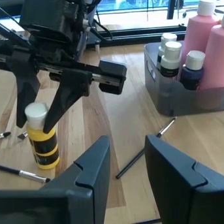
To grasp the grey rectangular tray at 211,94, the jaws have to slide right.
Along the gripper's pointing direction, the grey rectangular tray at 211,94 lies ahead of the fingertips by 23.2 cm.
Centering the tool tip on the white cap at 36,111 calls for a sideways translation of 9.6 cm left.
